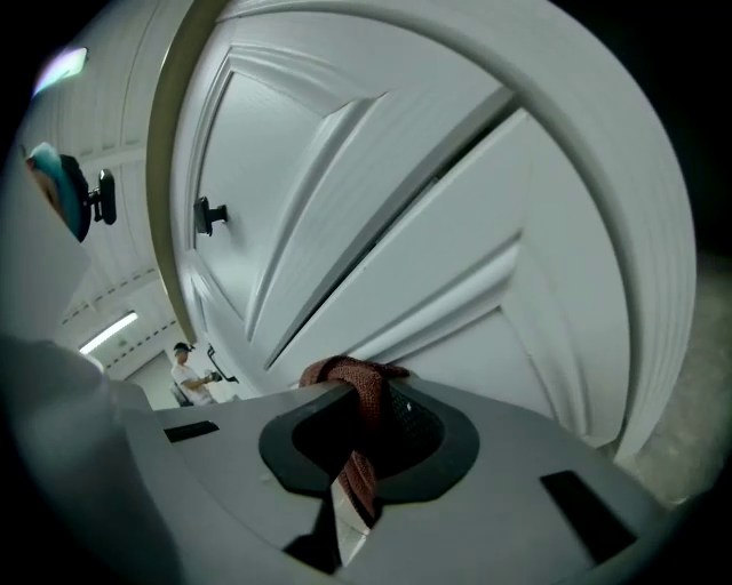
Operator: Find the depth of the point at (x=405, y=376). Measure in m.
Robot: 0.090m.
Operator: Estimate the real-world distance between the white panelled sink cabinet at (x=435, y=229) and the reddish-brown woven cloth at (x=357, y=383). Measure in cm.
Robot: 9.0cm.
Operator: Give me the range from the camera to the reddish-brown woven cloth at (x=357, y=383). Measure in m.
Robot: 0.093m.
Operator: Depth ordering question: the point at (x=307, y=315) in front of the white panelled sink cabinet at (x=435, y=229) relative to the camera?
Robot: No.
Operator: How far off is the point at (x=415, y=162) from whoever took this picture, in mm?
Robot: 44mm.
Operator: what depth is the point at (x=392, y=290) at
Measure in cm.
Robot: 6.5cm.
